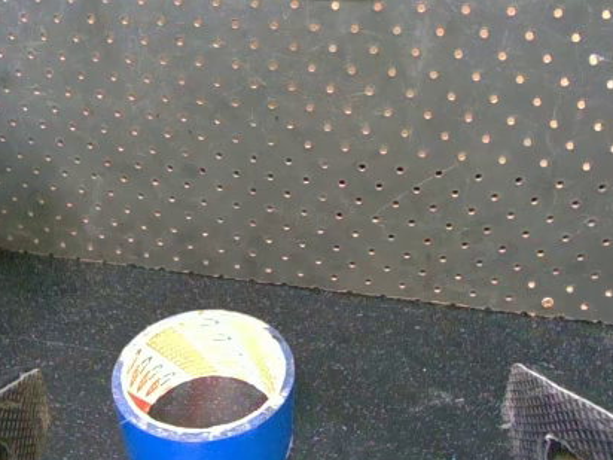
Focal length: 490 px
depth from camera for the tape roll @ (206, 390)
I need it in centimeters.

It's about 29.7 centimeters away.

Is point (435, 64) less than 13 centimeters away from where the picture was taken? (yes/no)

No

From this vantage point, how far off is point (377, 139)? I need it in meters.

Roughly 0.332 meters from the viewpoint.

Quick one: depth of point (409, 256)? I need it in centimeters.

Roughly 36.6 centimeters from the viewpoint.

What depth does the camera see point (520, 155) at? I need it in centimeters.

That's 32.3 centimeters.

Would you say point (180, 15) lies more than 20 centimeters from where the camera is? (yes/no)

Yes

